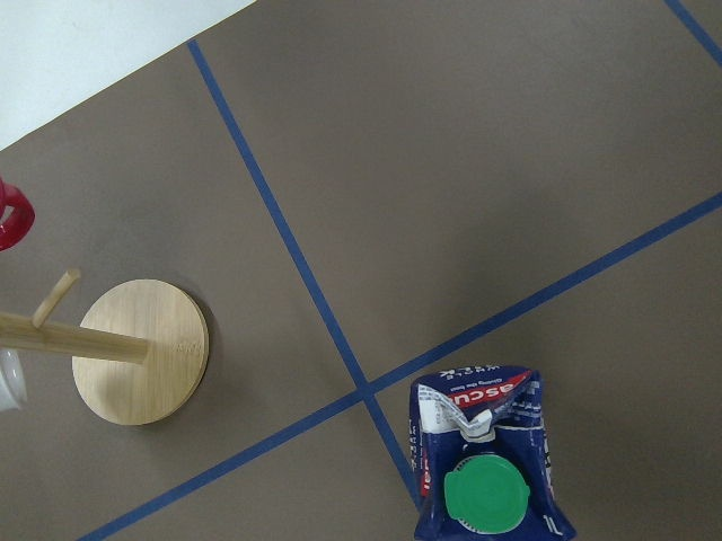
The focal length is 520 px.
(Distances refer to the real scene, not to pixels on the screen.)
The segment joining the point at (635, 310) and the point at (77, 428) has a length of 48 cm.
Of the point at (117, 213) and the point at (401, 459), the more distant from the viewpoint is the point at (117, 213).
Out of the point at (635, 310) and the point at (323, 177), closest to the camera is the point at (635, 310).
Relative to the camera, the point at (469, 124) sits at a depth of 47 cm.
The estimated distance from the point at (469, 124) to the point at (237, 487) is 37 cm.
